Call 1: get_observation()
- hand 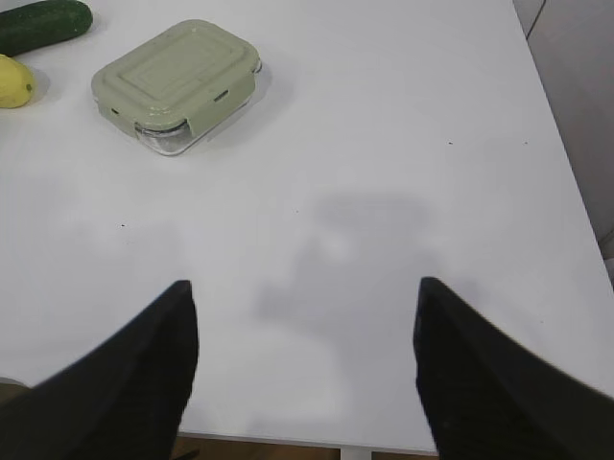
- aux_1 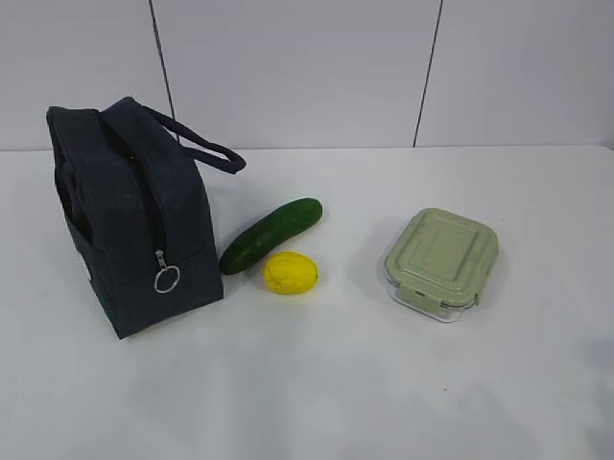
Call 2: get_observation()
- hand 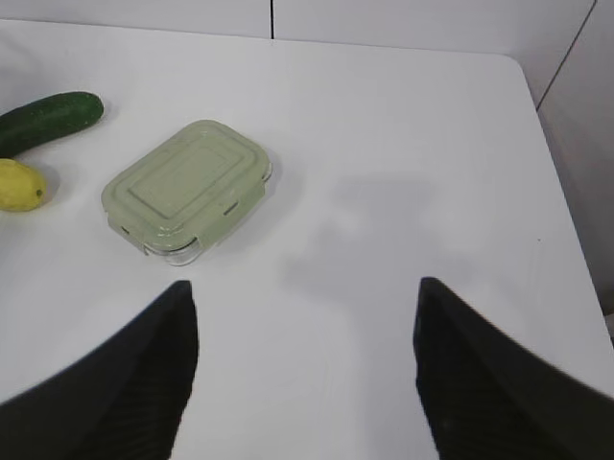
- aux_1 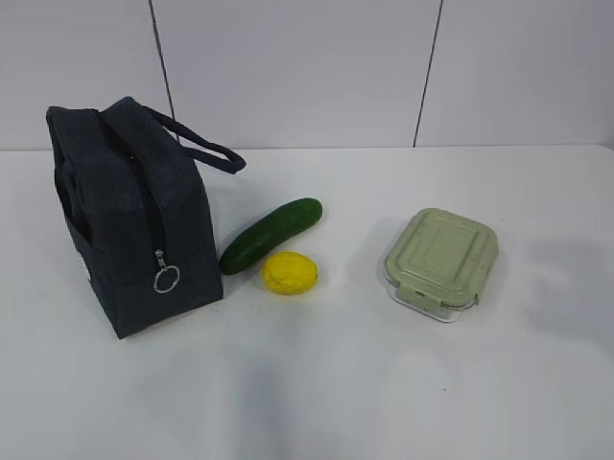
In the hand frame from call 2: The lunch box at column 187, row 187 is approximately 147 mm in width.
